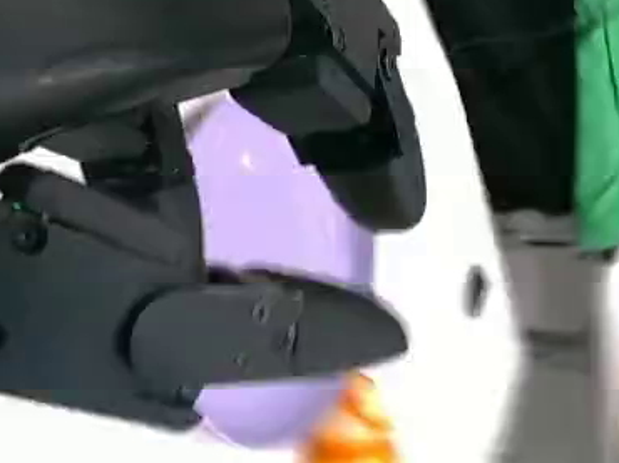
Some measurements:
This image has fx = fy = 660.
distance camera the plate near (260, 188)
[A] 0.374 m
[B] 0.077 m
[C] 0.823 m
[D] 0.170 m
A
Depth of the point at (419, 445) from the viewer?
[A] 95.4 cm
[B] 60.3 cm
B
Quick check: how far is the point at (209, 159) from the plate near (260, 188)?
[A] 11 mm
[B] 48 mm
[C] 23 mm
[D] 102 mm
B
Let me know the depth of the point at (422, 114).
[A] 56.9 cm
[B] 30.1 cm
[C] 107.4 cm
A
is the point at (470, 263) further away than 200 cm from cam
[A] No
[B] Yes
A
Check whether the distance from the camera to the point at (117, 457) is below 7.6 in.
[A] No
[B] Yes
A
